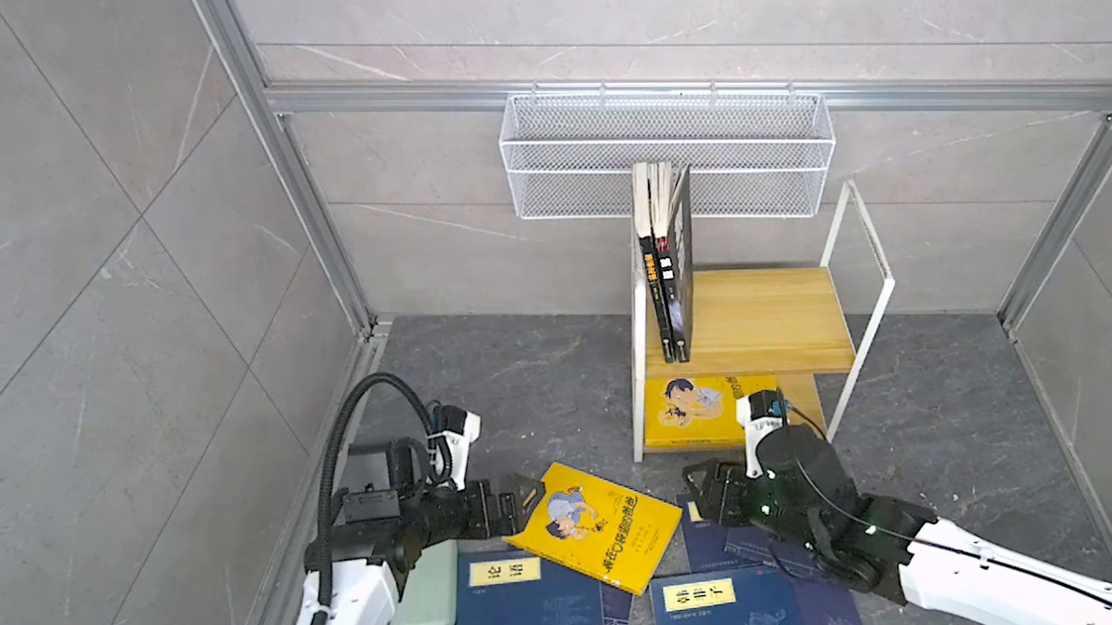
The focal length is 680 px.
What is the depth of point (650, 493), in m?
0.999
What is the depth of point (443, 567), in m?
0.895
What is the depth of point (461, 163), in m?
1.031
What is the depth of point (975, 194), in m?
1.085
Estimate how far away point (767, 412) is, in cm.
71.8
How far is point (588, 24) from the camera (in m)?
0.879
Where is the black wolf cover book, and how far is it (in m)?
(685, 314), 0.839 m
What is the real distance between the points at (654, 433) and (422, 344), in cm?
46.8
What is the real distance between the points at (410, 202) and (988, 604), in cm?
97.5
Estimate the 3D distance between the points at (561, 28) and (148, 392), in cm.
65.5
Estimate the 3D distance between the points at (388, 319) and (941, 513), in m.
0.994
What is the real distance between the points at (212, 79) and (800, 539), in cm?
90.5
